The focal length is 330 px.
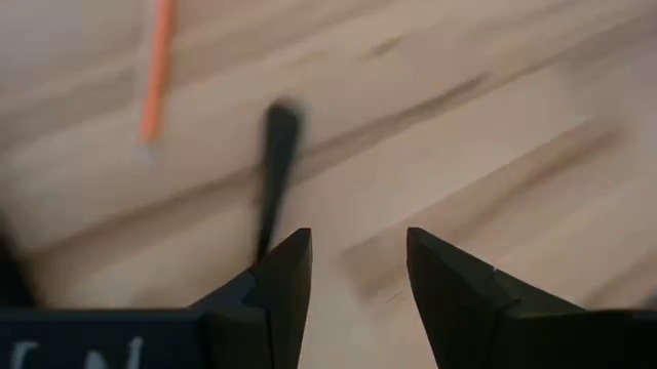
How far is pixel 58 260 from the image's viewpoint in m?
0.15

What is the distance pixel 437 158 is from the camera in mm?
186

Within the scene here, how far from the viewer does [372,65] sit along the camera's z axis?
18.2 centimetres

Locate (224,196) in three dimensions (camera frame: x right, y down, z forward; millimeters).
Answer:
(-53, 4, 165)

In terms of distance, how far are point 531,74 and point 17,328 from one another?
24.0 centimetres

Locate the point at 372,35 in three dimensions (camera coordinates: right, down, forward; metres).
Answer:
(0.023, -0.084, 0.183)

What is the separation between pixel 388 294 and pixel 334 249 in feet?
0.13

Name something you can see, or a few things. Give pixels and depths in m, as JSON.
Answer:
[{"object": "orange stick", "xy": [155, 71], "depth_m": 0.162}, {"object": "black utensil", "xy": [274, 163], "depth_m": 0.168}]

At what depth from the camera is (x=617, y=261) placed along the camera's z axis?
0.20m

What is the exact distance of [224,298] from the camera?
2.45 inches

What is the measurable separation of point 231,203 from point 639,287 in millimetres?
249

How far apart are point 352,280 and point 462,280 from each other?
0.357 ft

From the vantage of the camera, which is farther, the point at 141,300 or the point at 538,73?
the point at 538,73

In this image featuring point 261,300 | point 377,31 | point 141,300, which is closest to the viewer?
point 261,300

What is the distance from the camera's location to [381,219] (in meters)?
0.18

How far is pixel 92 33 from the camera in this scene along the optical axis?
0.16 metres

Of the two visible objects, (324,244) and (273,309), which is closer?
(273,309)

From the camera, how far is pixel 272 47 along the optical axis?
173mm
